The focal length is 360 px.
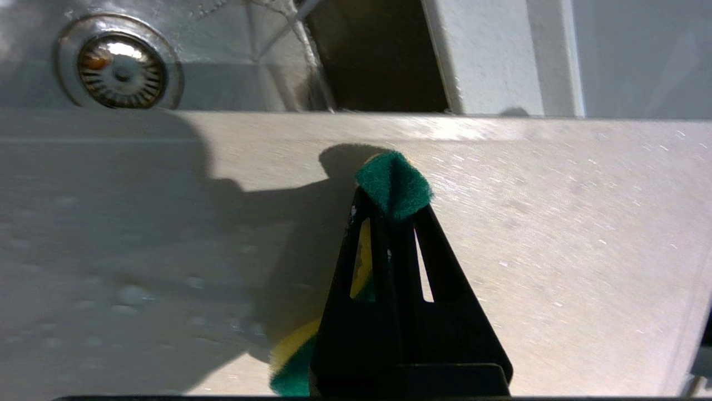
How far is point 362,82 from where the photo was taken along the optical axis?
503mm

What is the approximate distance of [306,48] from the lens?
21.01 inches

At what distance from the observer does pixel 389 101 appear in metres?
0.49

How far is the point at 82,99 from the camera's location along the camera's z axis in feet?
1.27

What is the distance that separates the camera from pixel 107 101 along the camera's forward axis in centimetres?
40.1

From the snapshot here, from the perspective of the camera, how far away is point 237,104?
0.48 metres

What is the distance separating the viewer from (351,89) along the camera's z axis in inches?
20.71
